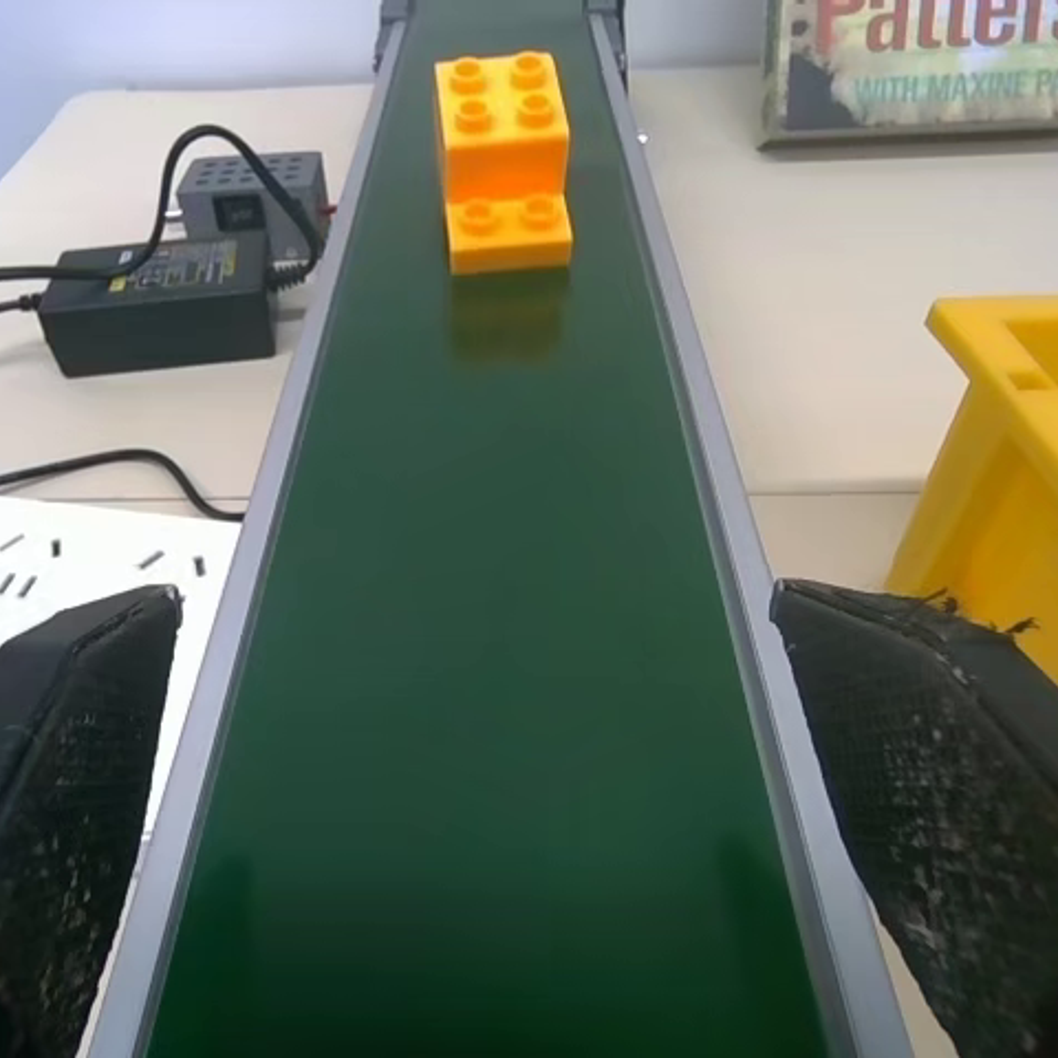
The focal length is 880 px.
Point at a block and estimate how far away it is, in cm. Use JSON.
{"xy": [503, 133], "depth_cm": 22.4}
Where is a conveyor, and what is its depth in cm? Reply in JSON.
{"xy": [494, 660], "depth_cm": 13.9}
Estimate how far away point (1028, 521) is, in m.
0.173
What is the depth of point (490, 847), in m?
0.113
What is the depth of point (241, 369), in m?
0.357
